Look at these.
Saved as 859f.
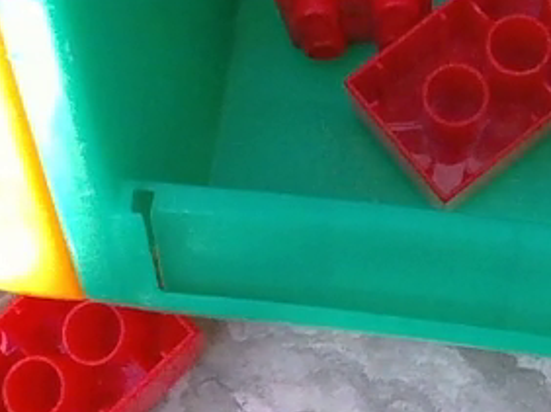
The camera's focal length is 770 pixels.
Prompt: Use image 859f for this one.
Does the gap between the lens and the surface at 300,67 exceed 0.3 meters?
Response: no

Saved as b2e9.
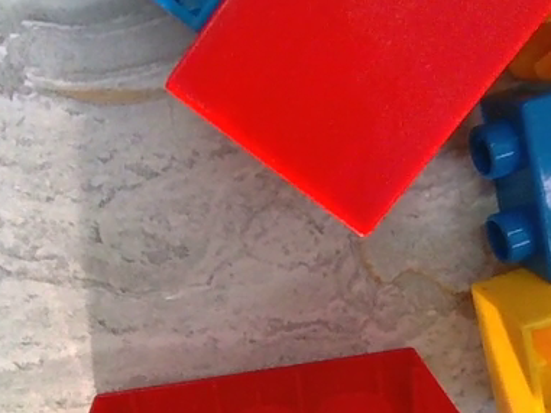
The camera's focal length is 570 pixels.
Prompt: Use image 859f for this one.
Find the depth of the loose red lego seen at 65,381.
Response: approx. 0.155 meters

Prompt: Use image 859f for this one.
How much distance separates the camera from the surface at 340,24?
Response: approx. 0.157 meters

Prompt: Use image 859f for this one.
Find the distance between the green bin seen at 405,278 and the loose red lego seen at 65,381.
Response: approx. 0.072 meters

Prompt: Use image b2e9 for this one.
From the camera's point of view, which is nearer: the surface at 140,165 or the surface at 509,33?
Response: the surface at 509,33

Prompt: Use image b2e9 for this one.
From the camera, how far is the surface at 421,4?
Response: approx. 0.067 meters

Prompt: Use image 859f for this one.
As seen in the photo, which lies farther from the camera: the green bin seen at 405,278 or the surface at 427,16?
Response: the surface at 427,16

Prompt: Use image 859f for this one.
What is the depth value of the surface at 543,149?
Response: approx. 0.160 meters

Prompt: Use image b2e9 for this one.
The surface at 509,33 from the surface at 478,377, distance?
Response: approx. 0.073 meters

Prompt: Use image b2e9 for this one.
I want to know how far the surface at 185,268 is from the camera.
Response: approx. 0.104 meters

